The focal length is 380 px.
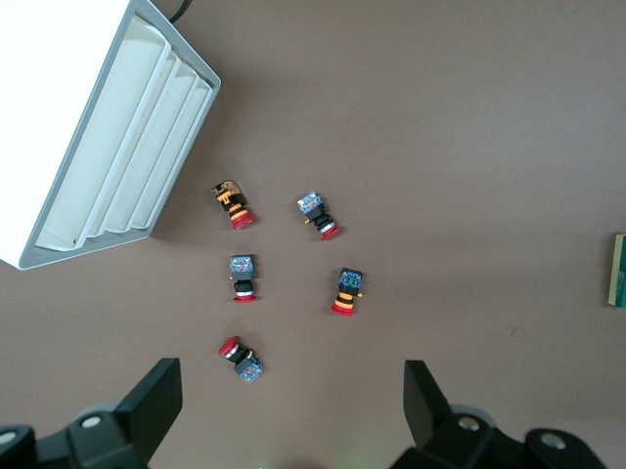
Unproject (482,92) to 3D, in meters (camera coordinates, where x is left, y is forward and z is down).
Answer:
(-0.268, 0.605, -0.236)

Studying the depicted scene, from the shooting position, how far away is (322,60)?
0.601 m

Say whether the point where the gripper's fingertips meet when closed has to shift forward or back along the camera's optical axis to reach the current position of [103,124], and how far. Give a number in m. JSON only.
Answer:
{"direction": "forward", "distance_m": 0.211}

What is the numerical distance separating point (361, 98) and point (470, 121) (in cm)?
18.2

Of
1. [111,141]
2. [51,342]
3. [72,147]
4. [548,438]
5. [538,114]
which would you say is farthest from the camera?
[51,342]

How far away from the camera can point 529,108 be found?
0.607m

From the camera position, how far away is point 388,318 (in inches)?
25.78

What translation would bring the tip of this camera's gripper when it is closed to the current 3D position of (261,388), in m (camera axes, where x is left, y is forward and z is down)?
(0.087, 0.510, 0.205)

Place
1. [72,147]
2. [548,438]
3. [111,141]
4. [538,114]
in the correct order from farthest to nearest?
[538,114] → [111,141] → [72,147] → [548,438]

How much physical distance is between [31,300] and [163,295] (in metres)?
0.234

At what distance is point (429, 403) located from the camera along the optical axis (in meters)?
0.119

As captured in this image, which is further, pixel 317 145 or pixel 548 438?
pixel 317 145

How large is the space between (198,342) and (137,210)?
0.835 feet

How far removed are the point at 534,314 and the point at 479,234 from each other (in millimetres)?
172

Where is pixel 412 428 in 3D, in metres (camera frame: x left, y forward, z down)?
(-0.036, 0.139, 0.070)

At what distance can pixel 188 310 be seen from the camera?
65.8 centimetres

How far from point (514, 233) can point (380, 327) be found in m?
0.277

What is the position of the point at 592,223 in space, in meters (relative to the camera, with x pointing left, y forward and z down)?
(-0.463, 0.630, -0.026)

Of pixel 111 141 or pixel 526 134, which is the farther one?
pixel 526 134

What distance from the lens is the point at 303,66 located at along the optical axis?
603 millimetres

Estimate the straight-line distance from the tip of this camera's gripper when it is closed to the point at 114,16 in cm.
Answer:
34.4

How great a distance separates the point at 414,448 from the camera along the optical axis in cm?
8.7

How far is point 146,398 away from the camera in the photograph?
0.120 m

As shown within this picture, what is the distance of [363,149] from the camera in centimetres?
61.9

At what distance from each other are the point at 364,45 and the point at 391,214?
273 mm

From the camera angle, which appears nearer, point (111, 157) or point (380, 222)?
point (111, 157)

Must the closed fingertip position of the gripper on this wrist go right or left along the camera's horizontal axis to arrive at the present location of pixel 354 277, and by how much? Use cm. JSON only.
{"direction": "right", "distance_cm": 7.3}
